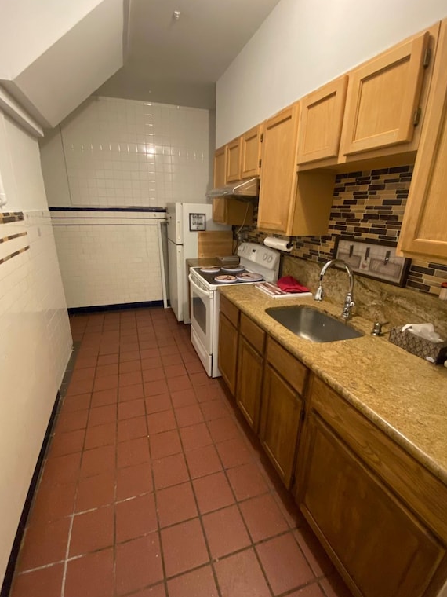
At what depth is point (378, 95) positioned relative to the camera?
1.10 m

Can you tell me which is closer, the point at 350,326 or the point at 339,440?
the point at 339,440

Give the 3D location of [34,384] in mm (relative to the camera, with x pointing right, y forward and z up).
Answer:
(-1154, 1598, -524)

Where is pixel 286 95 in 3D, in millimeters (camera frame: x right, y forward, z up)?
(401, 1741, 1292)

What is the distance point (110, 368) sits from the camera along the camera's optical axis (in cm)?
252

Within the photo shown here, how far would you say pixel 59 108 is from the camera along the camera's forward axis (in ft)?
7.10

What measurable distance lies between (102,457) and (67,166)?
329 cm

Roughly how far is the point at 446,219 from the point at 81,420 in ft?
7.64

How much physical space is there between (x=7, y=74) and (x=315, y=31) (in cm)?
168

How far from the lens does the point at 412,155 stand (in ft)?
3.75

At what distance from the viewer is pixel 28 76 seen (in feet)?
5.01

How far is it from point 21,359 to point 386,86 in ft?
6.96

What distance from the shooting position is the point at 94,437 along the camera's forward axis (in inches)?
69.8

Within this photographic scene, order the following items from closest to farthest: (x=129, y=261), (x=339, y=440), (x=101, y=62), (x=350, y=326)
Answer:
(x=339, y=440), (x=350, y=326), (x=101, y=62), (x=129, y=261)

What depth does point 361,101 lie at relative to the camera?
1173 mm

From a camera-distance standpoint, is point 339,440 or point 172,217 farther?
point 172,217

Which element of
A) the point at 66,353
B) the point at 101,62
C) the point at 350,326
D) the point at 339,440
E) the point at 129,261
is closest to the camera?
the point at 339,440

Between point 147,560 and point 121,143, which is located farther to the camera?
point 121,143

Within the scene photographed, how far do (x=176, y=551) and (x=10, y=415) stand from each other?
99cm

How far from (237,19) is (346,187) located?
148 cm

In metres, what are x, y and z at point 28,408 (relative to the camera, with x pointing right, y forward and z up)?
(-1.09, 1.47, -0.62)

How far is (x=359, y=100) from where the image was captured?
1.18 metres

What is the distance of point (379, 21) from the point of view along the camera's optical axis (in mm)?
1151
